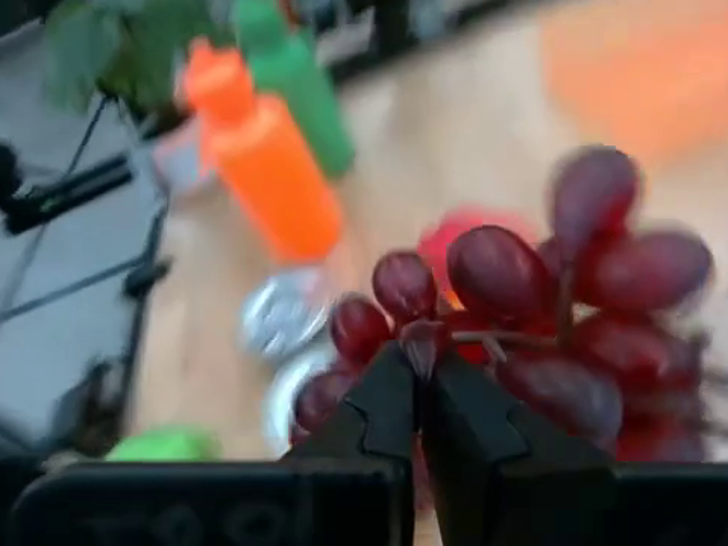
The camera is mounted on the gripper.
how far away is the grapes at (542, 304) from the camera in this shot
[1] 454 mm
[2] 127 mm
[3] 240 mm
2
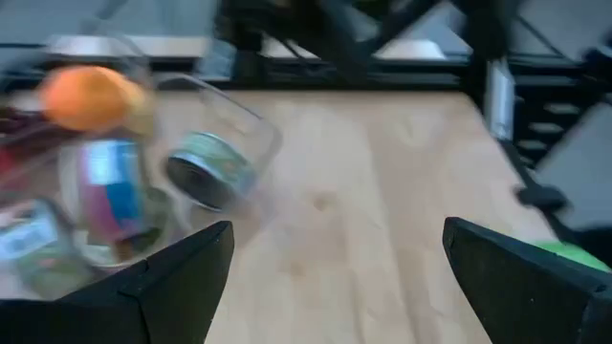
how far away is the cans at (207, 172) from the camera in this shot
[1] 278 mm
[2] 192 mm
1
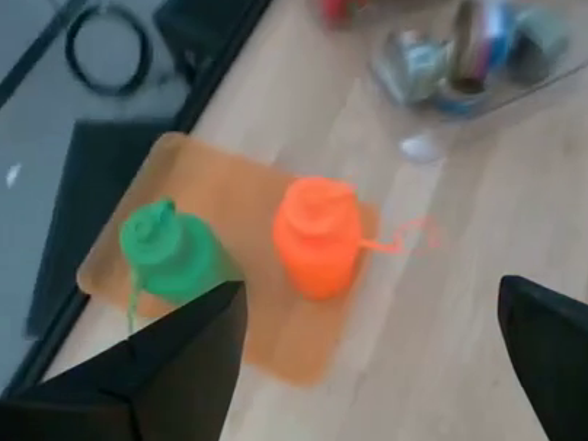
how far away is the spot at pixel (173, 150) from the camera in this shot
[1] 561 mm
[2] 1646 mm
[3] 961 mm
1
